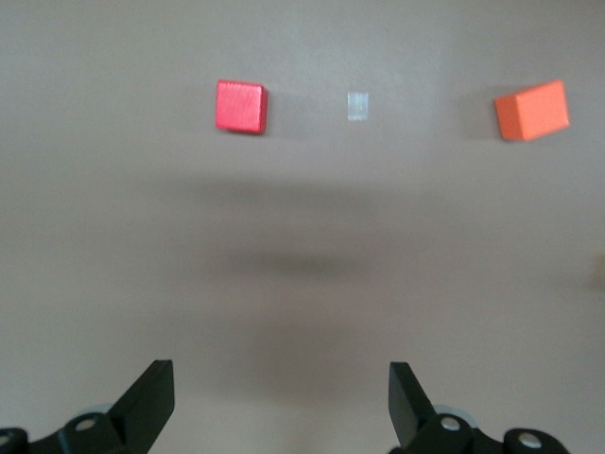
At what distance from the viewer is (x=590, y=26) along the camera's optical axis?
40.3 cm

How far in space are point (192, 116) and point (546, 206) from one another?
1.491 feet

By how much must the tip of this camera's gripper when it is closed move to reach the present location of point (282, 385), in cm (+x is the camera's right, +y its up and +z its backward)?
(-2.4, -16.8, -38.0)

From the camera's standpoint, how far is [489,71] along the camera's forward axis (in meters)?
0.42

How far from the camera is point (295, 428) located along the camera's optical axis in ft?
1.87

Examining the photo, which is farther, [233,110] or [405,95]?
[405,95]

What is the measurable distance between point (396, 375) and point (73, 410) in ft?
2.02

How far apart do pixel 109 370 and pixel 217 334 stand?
17.8 cm

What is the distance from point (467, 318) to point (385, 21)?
0.39m

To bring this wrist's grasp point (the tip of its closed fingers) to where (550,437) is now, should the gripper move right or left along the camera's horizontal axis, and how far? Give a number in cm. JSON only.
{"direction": "right", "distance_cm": 7.5}

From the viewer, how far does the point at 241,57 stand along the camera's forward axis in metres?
0.41

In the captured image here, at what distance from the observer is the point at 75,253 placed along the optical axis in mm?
486

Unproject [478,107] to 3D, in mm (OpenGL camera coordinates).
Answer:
(204, 146, -428)

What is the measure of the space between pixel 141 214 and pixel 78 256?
4.31 inches

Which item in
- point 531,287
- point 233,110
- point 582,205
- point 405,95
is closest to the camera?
point 233,110

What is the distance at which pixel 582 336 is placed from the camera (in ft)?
1.69

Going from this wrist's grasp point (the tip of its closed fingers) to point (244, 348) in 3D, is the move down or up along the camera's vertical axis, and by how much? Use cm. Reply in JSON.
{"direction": "down", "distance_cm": 10.7}

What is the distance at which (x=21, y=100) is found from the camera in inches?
16.91

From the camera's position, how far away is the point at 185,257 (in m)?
0.49

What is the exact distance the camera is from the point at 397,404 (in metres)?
0.14

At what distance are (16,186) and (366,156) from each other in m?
0.44

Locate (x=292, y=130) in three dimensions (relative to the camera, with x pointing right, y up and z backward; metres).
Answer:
(-0.015, 0.121, -0.438)

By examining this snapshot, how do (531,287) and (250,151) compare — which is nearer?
(250,151)

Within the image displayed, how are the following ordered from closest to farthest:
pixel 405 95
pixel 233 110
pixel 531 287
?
1. pixel 233 110
2. pixel 405 95
3. pixel 531 287

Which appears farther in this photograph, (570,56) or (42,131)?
(42,131)

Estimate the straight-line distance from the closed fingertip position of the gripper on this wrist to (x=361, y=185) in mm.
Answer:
326

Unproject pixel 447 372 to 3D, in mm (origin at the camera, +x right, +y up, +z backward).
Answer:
(208, -207, -533)
